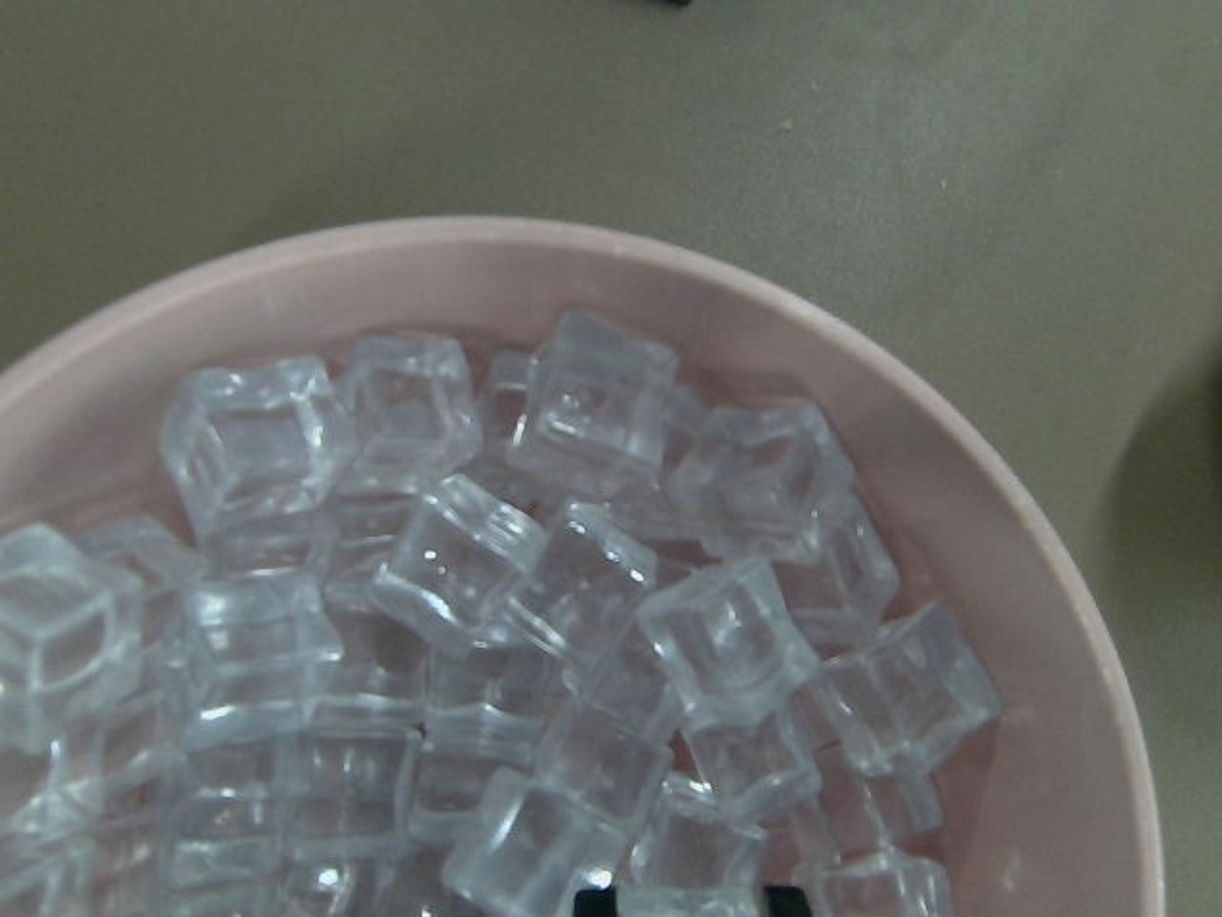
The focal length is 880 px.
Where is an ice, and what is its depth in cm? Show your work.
Position in the image: (587, 438)
Endpoints: (574, 494), (621, 330)
Size in the image = √((621 − 574)² + (494 − 330)²) = 171 px
Actual size ≈ 2.9 cm
Distance = focal length × actual size ÷ size in the image = 880 × 2.9 ÷ 171 = 14.9 cm
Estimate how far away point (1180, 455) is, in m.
0.25
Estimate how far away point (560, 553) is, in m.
0.16
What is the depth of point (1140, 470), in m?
0.25
